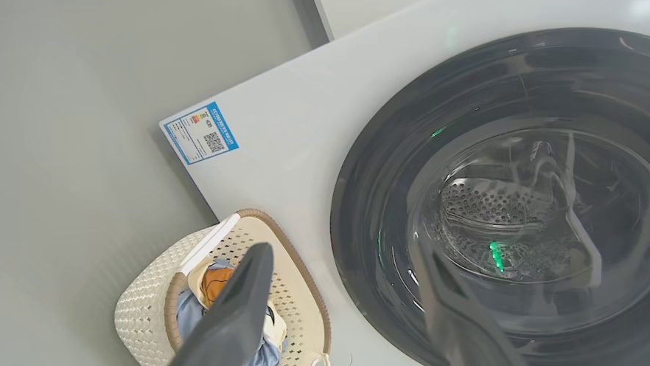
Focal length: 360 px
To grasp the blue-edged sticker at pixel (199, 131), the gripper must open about 6.4 centimetres.
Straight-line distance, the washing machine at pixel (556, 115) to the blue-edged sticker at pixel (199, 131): 43.3 centimetres.
